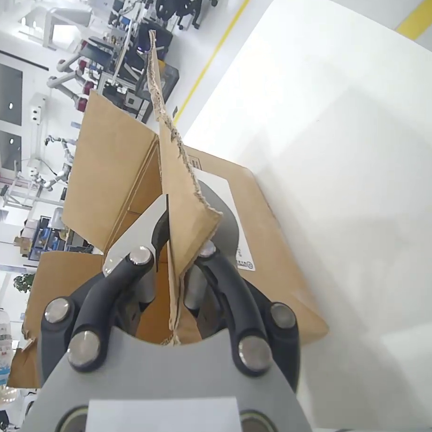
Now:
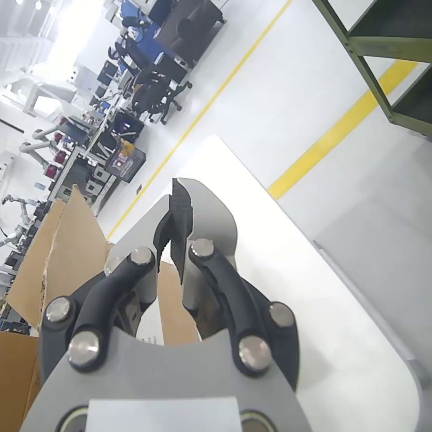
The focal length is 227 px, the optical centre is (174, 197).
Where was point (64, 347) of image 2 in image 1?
on the gripper
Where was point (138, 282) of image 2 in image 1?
on the gripper
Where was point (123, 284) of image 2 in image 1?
on the gripper
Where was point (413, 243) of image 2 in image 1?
out of view
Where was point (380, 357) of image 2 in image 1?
out of view
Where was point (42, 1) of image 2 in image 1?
out of view
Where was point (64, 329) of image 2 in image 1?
on the gripper
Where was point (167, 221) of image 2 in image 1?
on the gripper
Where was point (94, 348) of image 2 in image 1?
on the gripper
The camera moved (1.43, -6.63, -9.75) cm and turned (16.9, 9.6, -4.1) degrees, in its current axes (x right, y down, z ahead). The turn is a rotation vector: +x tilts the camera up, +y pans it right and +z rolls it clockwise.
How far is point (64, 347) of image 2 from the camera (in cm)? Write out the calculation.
Same point in image 1: it moves with the camera, so can't triangulate
Estimated depth: about 6.2 cm
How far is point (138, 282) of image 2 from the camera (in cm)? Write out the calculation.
Same point in image 1: it moves with the camera, so can't triangulate
Estimated depth: about 8.0 cm
